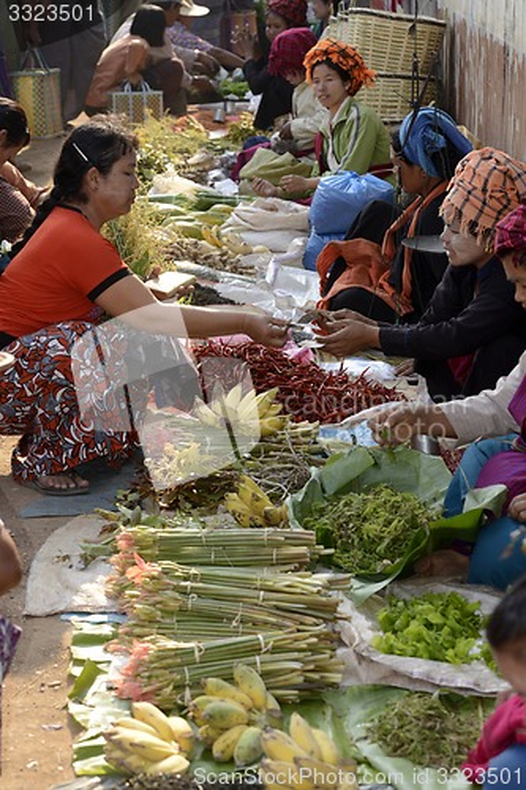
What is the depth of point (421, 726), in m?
2.88
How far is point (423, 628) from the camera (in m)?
3.20
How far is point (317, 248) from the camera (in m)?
6.94
